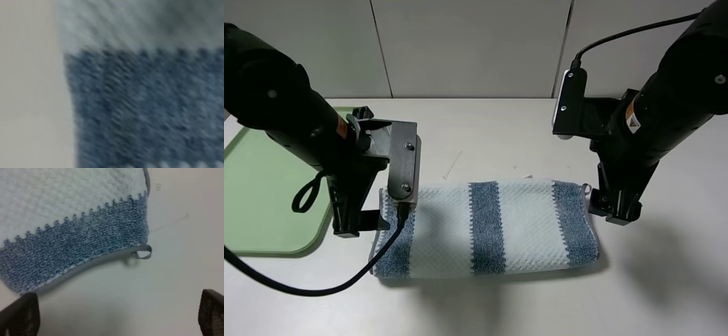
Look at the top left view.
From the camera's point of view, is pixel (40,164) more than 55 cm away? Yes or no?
No.

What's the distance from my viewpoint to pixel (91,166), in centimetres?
18.5 cm.

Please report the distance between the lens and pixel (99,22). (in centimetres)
18.5 cm.

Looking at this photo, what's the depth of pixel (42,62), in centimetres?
24.0 cm.

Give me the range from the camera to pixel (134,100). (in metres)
0.186 m.

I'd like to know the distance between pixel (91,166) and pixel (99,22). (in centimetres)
5.6 cm.

